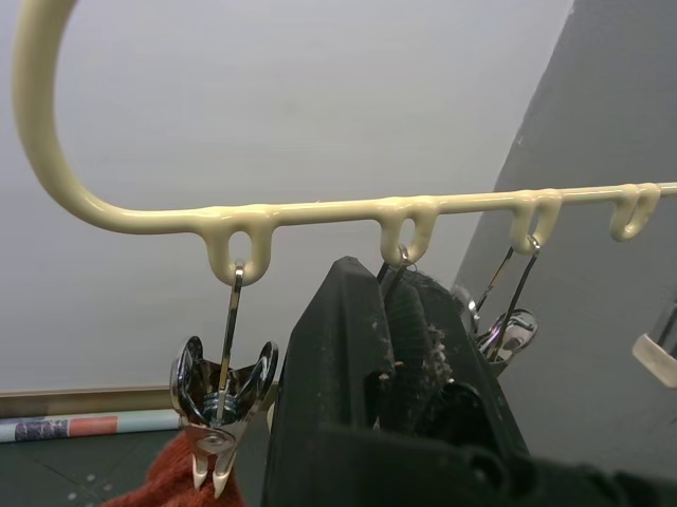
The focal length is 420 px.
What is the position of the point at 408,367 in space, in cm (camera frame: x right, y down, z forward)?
(1.2, 1.9, 6.9)

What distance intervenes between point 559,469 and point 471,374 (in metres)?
0.017

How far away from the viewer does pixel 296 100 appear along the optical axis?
70.9 cm

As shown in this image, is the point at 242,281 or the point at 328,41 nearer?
the point at 242,281

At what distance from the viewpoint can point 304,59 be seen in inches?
26.71

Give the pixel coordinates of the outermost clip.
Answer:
[223,392]

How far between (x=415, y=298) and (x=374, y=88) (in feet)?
2.370

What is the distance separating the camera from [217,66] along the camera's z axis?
0.647 meters

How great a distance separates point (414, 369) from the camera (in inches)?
2.66

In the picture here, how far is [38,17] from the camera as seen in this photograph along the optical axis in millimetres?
73

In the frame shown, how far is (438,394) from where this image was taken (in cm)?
6.3

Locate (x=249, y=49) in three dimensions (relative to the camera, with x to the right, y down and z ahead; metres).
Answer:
(-0.131, -0.317, 0.648)

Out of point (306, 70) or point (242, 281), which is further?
point (306, 70)

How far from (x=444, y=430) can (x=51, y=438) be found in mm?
1063

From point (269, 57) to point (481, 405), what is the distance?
2.288 ft

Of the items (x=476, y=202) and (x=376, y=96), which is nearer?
(x=476, y=202)

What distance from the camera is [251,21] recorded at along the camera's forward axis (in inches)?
24.83

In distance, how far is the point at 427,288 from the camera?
0.082m
